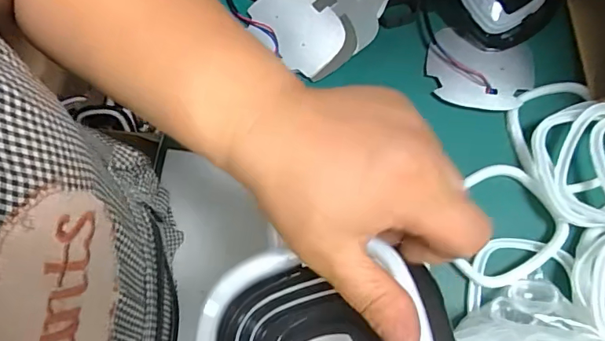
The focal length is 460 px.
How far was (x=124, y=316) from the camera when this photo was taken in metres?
0.270

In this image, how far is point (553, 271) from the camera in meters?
0.496

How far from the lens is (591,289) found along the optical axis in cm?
46.2

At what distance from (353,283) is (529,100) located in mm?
442

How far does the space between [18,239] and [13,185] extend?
0.070 feet

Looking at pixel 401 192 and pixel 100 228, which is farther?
pixel 100 228

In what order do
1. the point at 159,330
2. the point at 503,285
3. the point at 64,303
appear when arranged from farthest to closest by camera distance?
the point at 503,285 → the point at 159,330 → the point at 64,303

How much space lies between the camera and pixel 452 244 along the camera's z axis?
208 mm

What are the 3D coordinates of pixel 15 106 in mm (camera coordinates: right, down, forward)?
(-119, -26, 192)

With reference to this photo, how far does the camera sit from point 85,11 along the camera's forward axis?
243 mm

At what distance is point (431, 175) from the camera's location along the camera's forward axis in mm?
204

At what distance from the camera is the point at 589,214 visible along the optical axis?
0.477 meters

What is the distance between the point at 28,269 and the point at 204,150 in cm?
9.2

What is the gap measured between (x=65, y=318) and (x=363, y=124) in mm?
162

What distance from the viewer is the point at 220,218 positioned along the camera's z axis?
510mm

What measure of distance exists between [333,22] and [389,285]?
1.443 feet

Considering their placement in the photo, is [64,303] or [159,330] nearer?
[64,303]

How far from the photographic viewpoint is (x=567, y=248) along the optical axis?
1.660 ft

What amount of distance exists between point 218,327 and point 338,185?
11.5 cm

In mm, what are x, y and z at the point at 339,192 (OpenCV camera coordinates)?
(16, 10, 203)

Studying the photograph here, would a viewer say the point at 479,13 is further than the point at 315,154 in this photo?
Yes

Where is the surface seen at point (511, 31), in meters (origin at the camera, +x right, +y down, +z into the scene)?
(0.258, -0.172, 0.573)

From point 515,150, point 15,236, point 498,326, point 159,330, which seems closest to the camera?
point 15,236
